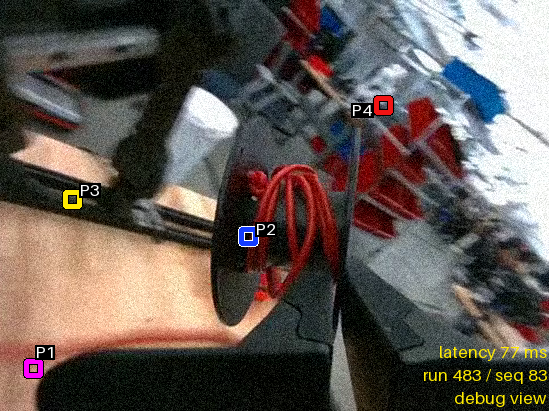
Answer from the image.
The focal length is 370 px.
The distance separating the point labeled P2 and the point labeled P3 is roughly 0.563 m.
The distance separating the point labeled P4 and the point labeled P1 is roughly 3.469 m.
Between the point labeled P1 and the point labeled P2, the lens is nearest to the point labeled P2.
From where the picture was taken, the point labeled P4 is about 3.427 m away.
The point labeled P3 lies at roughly 0.598 m from the camera.
